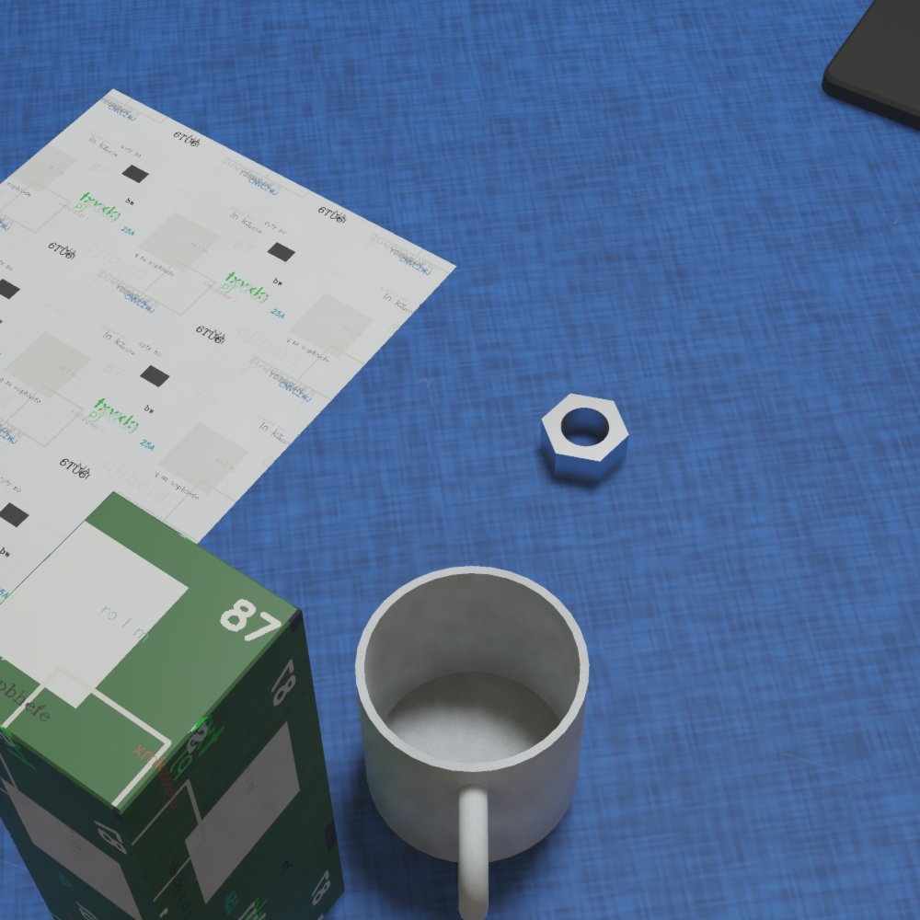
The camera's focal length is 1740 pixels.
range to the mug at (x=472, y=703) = 26 in
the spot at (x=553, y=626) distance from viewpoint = 24 in
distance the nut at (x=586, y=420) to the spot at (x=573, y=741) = 7 in
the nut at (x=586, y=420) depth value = 29 in
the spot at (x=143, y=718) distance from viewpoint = 18 in
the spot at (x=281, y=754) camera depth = 20 in
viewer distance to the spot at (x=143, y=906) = 19 in
